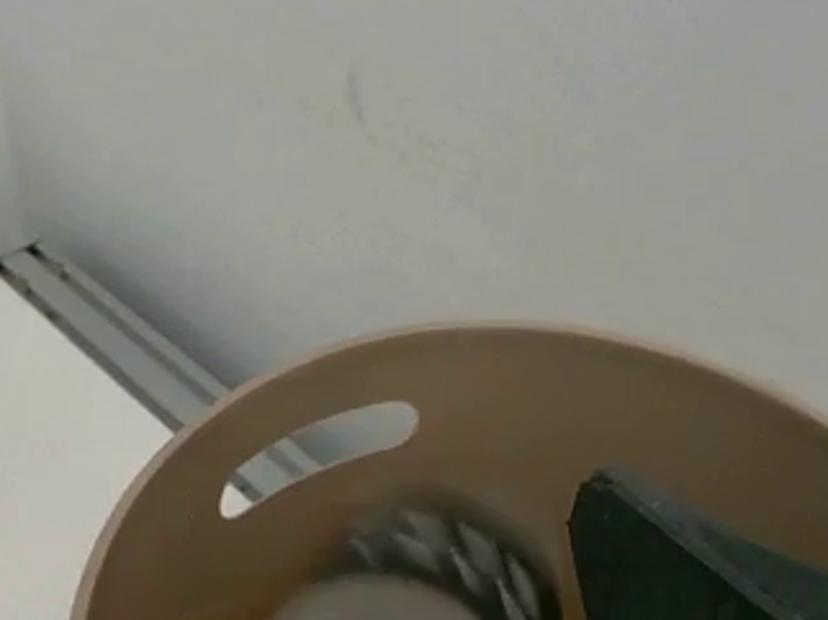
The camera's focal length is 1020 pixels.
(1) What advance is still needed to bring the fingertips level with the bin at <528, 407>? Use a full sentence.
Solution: The gripper's remaining advance to be level with the bin at <528, 407> is 3.4 inches.
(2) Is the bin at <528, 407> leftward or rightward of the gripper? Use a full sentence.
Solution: To reach the bin at <528, 407>, the hand has to go right.
